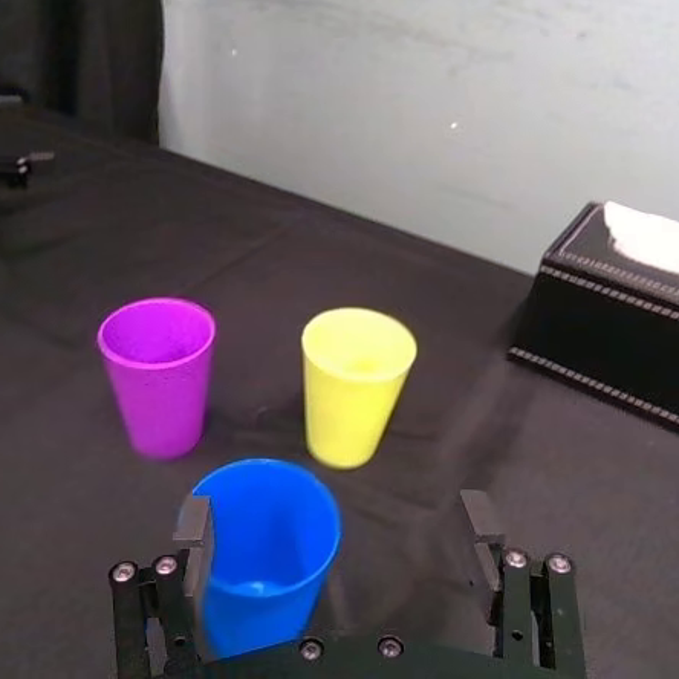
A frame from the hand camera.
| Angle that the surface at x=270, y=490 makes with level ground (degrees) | 83 |
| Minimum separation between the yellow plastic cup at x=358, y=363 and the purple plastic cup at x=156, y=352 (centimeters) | 4.9 |
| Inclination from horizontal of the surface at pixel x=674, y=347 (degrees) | 89 |
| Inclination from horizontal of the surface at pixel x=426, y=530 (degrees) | 0 |
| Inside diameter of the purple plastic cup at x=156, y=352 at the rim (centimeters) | 5.9 |
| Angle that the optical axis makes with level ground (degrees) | 37 |
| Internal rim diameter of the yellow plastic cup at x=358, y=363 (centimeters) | 5.8 |
